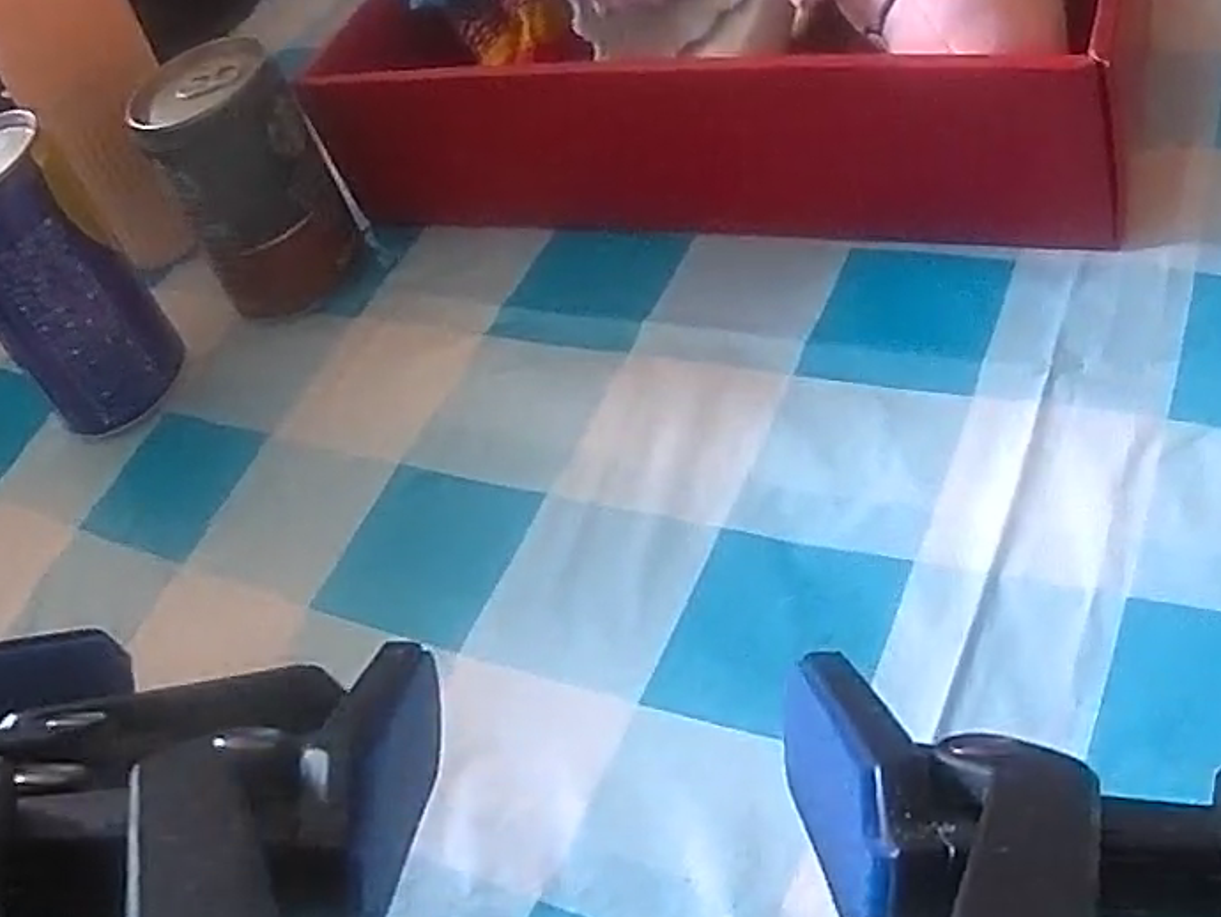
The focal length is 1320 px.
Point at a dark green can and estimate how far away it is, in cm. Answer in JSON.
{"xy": [246, 181], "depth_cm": 43.6}
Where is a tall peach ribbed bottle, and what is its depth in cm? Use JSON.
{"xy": [52, 13], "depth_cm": 44.7}
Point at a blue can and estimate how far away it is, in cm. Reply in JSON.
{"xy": [43, 278], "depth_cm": 41.1}
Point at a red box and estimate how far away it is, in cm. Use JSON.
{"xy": [742, 163], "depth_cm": 41.0}
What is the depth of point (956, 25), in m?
0.357
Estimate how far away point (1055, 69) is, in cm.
33.6
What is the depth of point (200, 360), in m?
0.479
